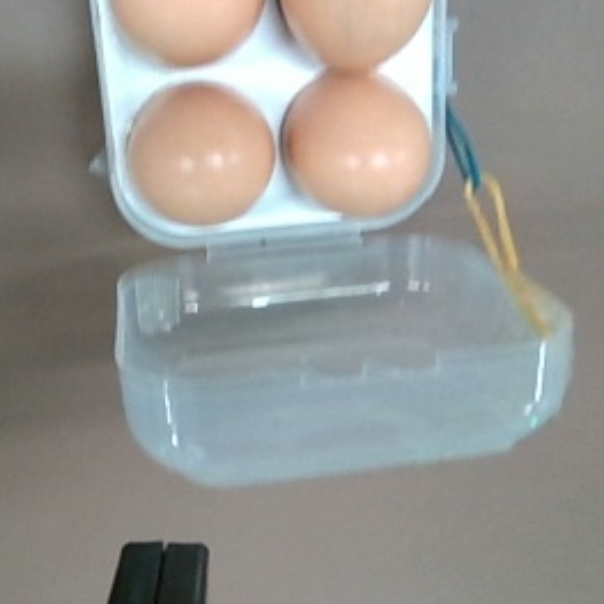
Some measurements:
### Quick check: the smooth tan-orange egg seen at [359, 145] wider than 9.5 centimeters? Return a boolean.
false

